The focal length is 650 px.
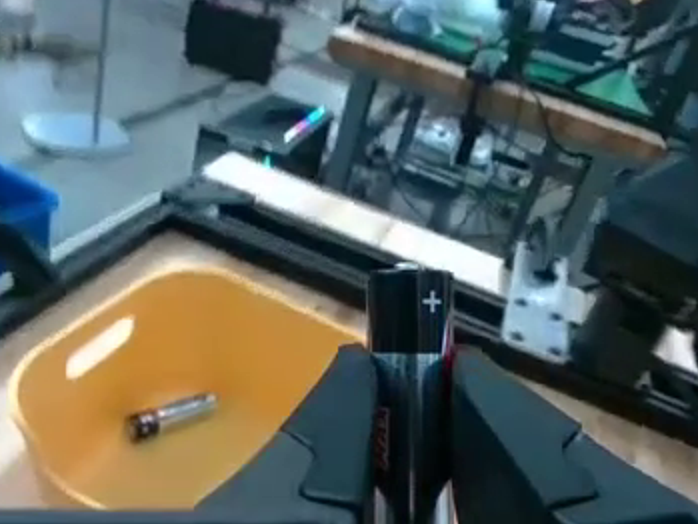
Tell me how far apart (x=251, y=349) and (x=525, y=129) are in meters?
1.172

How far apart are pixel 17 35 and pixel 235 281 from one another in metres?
3.491

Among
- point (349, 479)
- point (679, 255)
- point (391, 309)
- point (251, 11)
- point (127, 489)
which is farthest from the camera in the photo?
point (251, 11)

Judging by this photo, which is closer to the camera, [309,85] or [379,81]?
[379,81]

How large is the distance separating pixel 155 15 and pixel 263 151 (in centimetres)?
324.2

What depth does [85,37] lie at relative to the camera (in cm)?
359.3

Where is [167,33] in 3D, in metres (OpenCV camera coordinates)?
(-1.145, -1.441, 4.094)

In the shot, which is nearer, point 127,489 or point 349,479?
point 349,479

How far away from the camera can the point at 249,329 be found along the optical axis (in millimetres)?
358

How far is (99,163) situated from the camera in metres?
2.486

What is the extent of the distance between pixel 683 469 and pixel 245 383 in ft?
1.009

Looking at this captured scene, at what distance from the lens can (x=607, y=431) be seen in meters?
0.455

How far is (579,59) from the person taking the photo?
1.590 meters

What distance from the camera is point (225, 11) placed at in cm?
354.6

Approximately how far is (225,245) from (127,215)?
79 millimetres

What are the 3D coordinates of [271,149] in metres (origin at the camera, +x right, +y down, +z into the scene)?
(-0.194, -0.281, 1.619)

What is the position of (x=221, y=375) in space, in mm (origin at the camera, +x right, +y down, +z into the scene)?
(-74, 66, 376)

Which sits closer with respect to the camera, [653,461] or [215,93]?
[653,461]

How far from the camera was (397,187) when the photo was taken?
2.334 metres

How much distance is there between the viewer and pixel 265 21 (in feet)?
11.617

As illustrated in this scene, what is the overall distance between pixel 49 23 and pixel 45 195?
2.360 metres

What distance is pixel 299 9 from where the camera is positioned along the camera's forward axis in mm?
4793

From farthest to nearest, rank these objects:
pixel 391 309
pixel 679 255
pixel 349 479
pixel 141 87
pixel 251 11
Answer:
pixel 251 11 → pixel 141 87 → pixel 679 255 → pixel 391 309 → pixel 349 479
